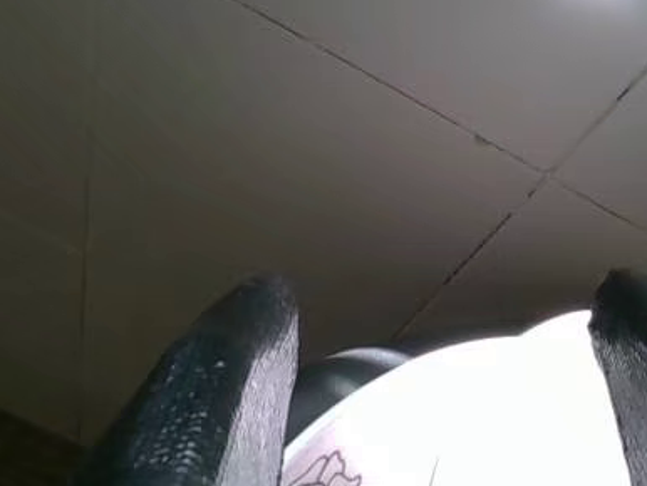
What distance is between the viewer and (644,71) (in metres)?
0.210

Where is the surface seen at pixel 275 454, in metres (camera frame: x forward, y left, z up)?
(0.084, 0.006, -0.026)

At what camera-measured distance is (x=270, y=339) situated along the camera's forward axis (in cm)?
8.0

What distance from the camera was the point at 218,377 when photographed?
69 mm

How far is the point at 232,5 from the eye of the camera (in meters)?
0.255

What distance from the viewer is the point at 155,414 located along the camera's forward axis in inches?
2.56

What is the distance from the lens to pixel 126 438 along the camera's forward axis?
2.48 inches

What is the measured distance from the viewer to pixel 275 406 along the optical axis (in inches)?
3.23

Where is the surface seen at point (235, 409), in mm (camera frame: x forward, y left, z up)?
(66, 8, -16)

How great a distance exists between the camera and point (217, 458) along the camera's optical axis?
0.061 m

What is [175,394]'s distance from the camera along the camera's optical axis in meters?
0.067

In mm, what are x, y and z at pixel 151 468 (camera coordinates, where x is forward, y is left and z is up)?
(60, 15, -19)
